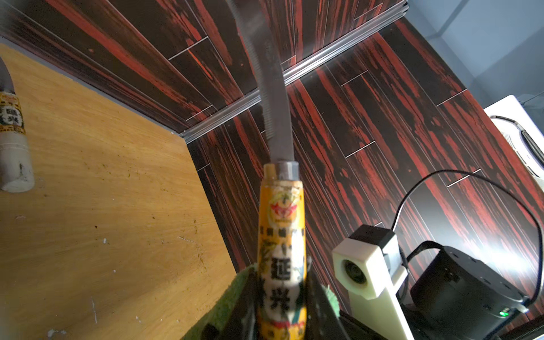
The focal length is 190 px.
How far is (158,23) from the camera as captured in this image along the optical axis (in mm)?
382

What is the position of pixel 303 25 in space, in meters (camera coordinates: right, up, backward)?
(0.074, 0.406, -0.562)

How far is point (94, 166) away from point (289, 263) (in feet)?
1.37

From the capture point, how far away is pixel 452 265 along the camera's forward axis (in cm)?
17.0

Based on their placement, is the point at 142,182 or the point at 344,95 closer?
the point at 142,182

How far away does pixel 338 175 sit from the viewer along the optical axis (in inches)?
25.43

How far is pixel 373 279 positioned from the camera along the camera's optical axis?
13.1 cm

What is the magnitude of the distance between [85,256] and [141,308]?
0.11 metres

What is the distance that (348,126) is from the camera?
665 millimetres

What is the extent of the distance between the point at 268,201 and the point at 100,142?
0.45 meters

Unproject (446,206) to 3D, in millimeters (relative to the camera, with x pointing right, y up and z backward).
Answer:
(517, -97, -588)

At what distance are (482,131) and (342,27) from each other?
0.55 m

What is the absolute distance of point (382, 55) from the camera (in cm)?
68.7

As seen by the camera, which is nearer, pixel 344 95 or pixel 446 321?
pixel 446 321

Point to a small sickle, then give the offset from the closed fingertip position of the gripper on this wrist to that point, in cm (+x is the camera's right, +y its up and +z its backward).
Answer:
(281, 235), offset (0.1, 3.0, 2.8)

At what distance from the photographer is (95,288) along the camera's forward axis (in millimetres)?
251

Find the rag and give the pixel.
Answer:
(227, 303)

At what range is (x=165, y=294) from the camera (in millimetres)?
340

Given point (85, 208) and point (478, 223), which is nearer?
point (85, 208)
